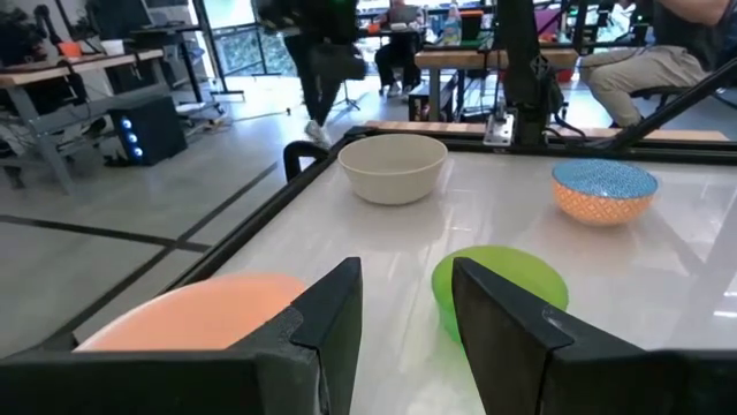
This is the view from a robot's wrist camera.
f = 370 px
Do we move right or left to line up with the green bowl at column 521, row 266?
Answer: right
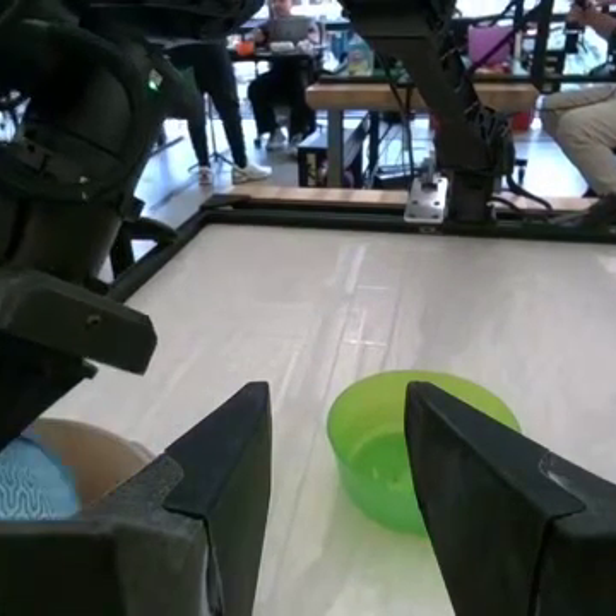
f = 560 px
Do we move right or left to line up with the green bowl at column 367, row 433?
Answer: right
